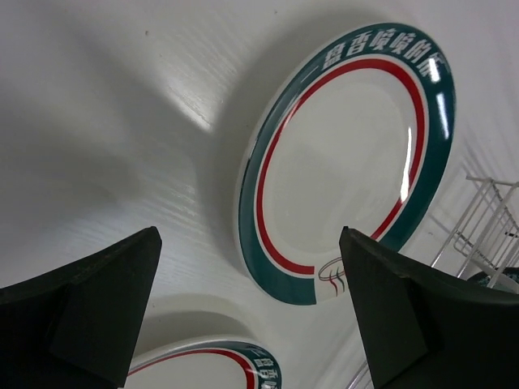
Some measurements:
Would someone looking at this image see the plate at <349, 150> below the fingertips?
No.
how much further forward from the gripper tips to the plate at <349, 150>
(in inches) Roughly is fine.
Around 3 inches to go.
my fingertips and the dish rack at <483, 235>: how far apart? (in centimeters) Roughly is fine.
roughly 43 centimeters
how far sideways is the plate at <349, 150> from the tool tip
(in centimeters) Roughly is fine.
I'd say 7 centimeters to the right.
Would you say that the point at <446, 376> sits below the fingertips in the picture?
Yes.
